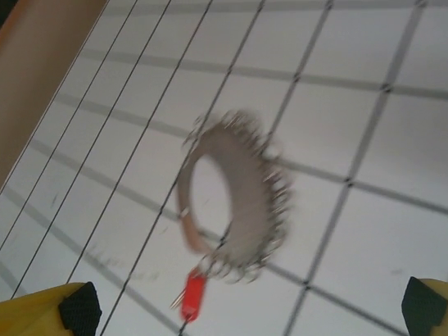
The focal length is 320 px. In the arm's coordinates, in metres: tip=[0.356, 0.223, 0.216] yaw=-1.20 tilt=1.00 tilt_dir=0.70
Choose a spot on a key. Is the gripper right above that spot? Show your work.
Key: at (192, 296)
Spot straight below the gripper: (364, 321)
Offset right in the picture ~ -0.165 m
Offset up in the picture ~ 0.029 m
Picture right, in the arm's axes = (cos(yaw), sin(yaw)) = (cos(-1.20), sin(-1.20)) = (0.362, -0.932)
Picture up, in the arm's axes = (-sin(yaw), cos(yaw)) = (0.932, 0.362)
Move = offset right * picture right + offset up * picture up = -0.165 * (0.362, -0.932) + 0.029 * (0.932, 0.362) = (-0.033, 0.164) m
Target = tip + move = (0.356, 0.223) + (-0.033, 0.164) = (0.323, 0.387) m
Length of the move = sqrt((-0.033)**2 + 0.164**2) = 0.167 m
Lined up (within 0.02 m)? 0.167 >= 0.02, so no
